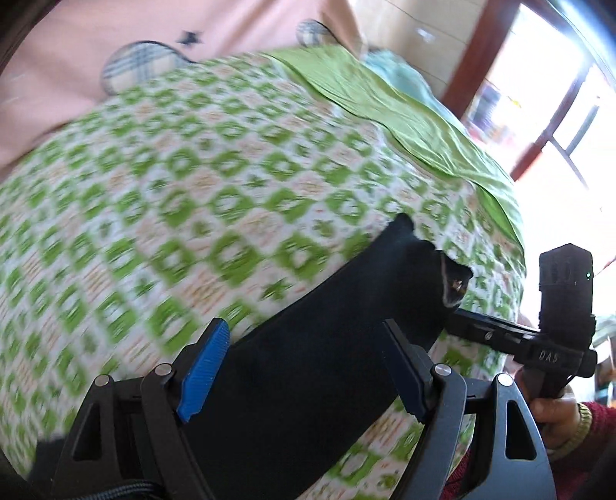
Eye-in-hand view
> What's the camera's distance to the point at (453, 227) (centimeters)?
26.2 cm
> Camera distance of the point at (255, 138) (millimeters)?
281 mm
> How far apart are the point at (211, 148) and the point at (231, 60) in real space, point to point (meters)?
0.261 m
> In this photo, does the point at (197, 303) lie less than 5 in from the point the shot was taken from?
no
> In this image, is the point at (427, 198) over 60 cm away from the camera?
no
